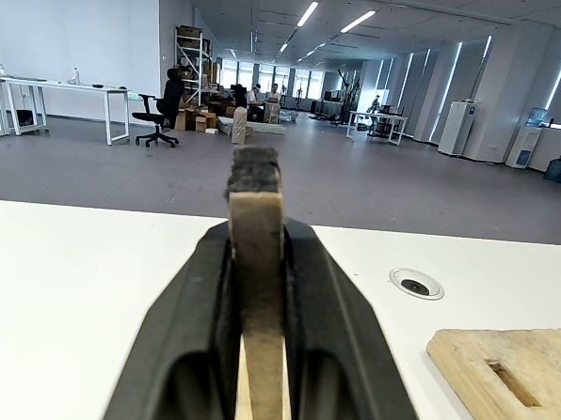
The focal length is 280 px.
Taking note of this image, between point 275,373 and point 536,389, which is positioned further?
point 536,389

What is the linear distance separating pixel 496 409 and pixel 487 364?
0.038m

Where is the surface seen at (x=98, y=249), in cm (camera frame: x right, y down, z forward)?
(-22.5, 4.9, 35.3)

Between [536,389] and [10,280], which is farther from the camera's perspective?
[10,280]

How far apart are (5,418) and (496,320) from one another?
0.438 m

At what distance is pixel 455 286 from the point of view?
37.6 centimetres

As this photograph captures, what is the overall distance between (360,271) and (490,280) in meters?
0.195

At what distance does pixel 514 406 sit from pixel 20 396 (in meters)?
0.322

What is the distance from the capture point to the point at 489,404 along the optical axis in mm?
184

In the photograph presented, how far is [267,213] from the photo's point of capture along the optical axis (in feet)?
0.216

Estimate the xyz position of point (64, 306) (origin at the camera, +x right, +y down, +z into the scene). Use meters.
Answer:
(-0.195, 0.088, 0.256)

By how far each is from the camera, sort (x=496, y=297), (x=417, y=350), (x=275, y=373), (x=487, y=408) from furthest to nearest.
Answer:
(x=496, y=297), (x=417, y=350), (x=487, y=408), (x=275, y=373)

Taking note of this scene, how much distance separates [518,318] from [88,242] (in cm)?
53.0

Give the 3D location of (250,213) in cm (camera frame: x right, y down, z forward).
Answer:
(-0.7, 0.1, 6.5)

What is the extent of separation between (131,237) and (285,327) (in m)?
0.374

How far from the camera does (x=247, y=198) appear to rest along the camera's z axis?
2.48 inches

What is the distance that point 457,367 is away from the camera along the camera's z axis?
213 millimetres

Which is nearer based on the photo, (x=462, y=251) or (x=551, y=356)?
(x=551, y=356)

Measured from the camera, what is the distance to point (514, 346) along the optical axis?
0.755ft

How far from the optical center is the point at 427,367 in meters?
0.237

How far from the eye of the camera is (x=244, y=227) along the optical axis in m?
0.066

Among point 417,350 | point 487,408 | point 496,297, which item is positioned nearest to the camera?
point 487,408

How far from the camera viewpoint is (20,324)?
0.230m
